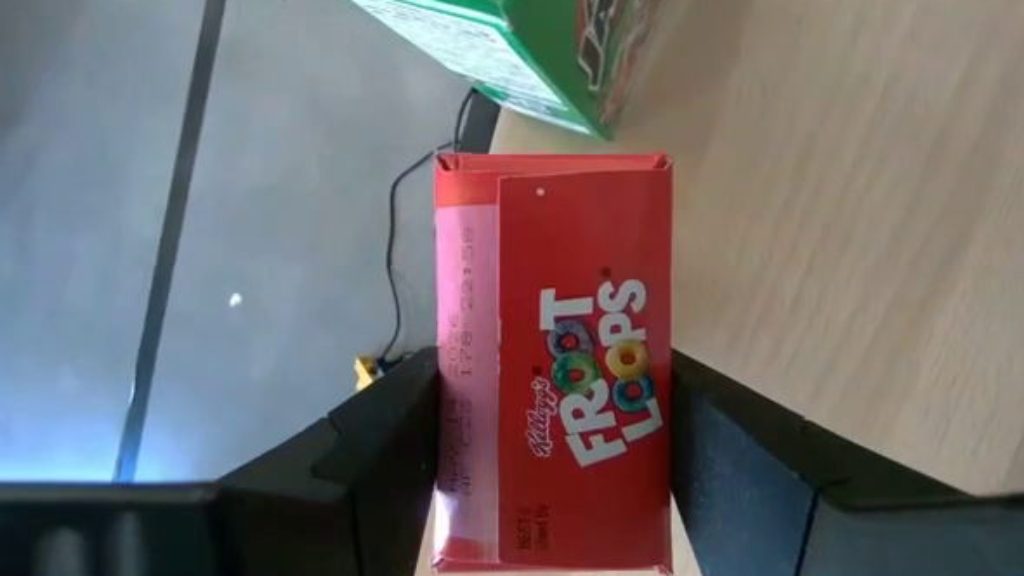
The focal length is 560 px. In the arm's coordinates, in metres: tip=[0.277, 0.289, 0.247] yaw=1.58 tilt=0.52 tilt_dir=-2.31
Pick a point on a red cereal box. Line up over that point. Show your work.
Red cereal box: at (552, 360)
Where the gripper would land: (555, 375)
Gap right in the image: about 0.006 m
Gap up in the image: about 0.006 m
Image right, in the arm's axes = (cos(yaw), sin(yaw)) = (cos(1.58), sin(1.58)) = (-0.009, 1.000)
Image up, in the arm's axes = (-sin(yaw), cos(yaw)) = (-1.000, -0.009)
Move = gap right * image right + gap up * image up = 0.006 * (-0.009, 1.000) + 0.006 * (-1.000, -0.009) = (-0.006, 0.006) m
New position = tip + move = (0.277, 0.289) + (-0.006, 0.006) = (0.271, 0.295) m
Distance to move = sqrt((-0.006)^2 + 0.006^2) = 0.008 m
Already lined up (within 0.02 m)? 0.008 < 0.02, so yes
